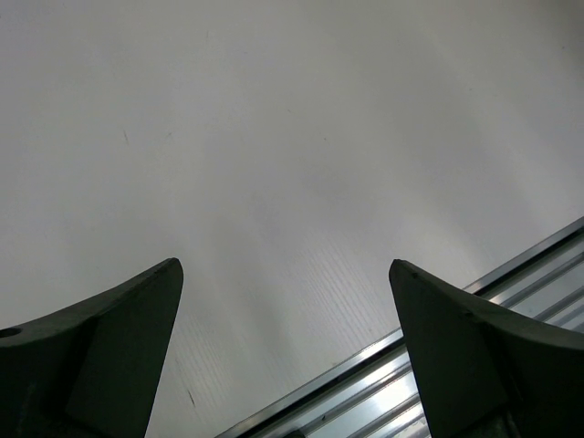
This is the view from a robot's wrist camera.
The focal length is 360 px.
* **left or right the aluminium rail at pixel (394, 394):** right
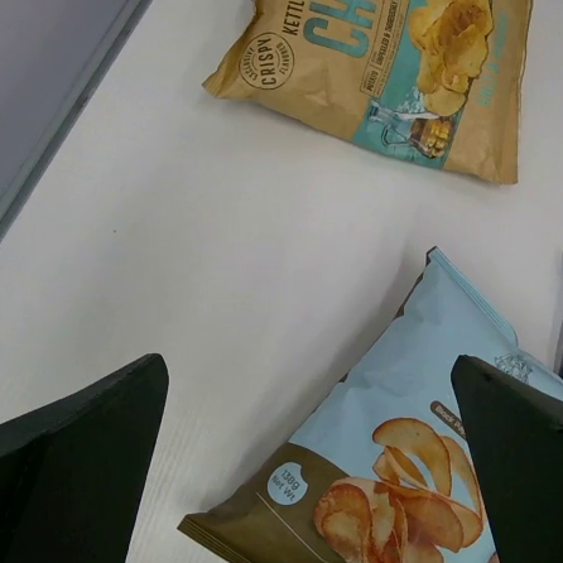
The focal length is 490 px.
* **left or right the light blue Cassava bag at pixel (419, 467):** right
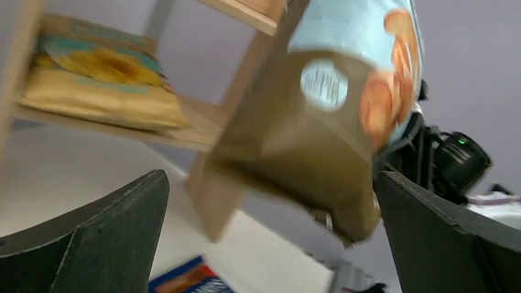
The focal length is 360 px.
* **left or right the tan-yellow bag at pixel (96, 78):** left
